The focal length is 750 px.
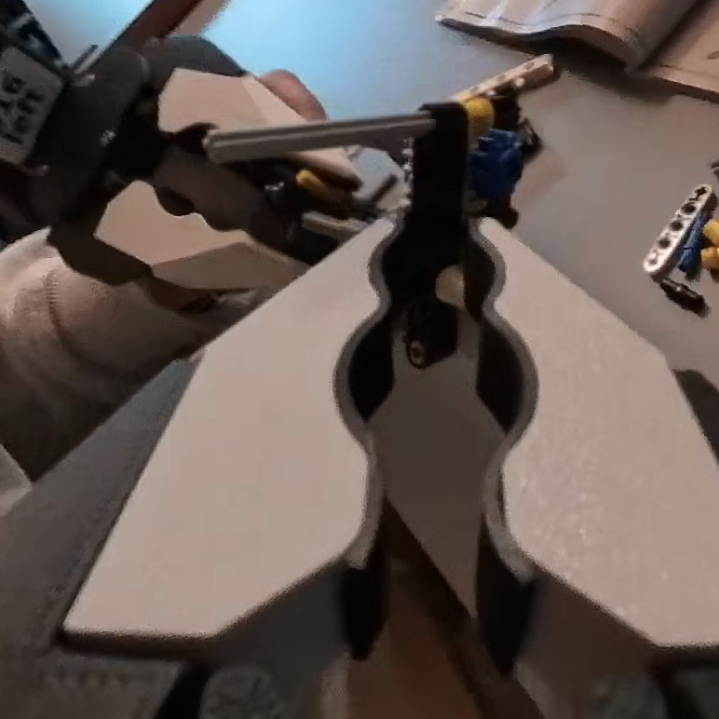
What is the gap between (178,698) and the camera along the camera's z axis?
0.065 metres

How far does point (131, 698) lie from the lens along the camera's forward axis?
0.213ft

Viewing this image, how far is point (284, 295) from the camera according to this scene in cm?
10.9

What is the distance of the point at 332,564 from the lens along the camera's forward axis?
73mm

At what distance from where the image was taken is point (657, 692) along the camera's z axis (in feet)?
0.200

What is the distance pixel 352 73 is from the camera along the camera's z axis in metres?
0.482
